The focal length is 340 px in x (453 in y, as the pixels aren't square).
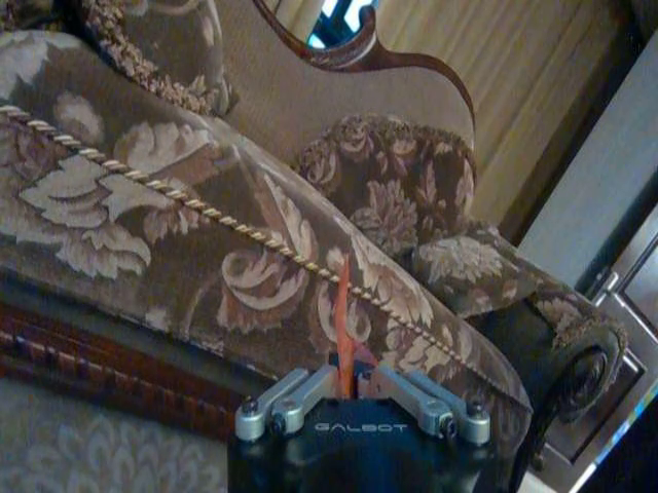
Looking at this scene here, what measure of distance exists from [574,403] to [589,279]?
3.748 feet

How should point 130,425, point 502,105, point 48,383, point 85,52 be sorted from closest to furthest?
point 85,52 → point 48,383 → point 130,425 → point 502,105

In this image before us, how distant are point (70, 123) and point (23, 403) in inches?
16.03

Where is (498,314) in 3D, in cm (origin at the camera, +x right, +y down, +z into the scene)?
(56.3, 16.5, 113.0)

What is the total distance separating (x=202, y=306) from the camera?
0.48m

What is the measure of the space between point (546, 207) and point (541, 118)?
2.016 feet

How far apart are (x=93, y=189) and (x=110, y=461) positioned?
0.40 metres

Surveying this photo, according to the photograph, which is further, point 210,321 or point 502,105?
point 502,105

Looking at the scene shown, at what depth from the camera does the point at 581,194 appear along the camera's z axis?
2.12 meters

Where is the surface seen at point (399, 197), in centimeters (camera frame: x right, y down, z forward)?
(26.2, -15.4, 130.8)

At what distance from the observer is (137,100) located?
0.45 metres

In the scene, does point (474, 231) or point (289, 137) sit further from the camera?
point (474, 231)

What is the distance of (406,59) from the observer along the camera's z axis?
1.59 metres

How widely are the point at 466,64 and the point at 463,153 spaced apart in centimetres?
97.4

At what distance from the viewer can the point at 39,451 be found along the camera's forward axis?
20.85 inches

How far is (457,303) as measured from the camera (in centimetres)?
110.0

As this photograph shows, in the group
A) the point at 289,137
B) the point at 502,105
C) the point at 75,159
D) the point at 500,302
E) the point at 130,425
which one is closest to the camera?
the point at 75,159

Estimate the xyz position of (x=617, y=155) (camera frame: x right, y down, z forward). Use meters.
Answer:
(1.740, -0.432, 2.021)

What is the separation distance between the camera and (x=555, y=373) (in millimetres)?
1033

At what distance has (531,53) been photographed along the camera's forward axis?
7.684ft

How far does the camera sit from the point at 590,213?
2.04m

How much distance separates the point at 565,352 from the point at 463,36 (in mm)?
1696
